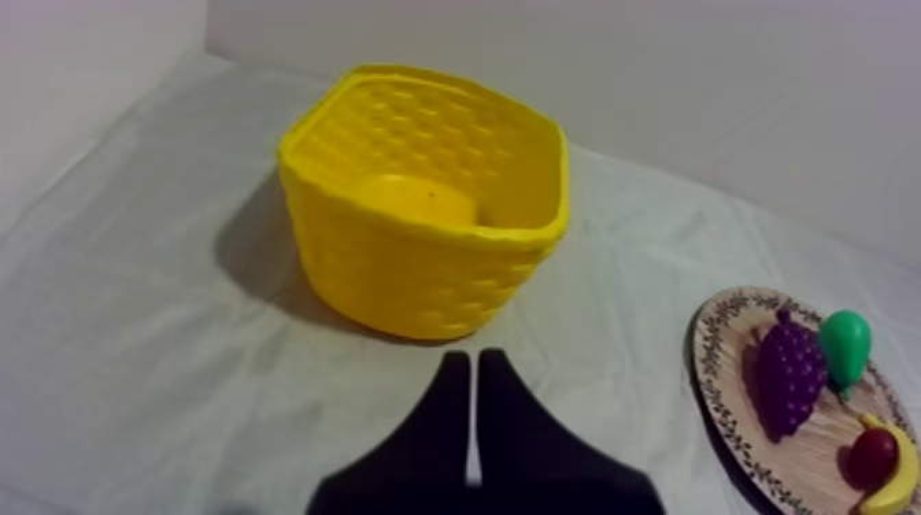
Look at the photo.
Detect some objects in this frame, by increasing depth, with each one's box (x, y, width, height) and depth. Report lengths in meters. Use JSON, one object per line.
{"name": "dark red toy fruit", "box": [847, 429, 52, 60], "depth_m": 0.338}
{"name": "round patterned plate", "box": [692, 288, 225, 227], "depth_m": 0.350}
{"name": "purple toy grapes", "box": [757, 308, 71, 128], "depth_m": 0.390}
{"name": "green toy pear", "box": [818, 311, 54, 89], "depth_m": 0.438}
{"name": "yellow plastic basket", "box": [280, 66, 289, 274], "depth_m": 0.502}

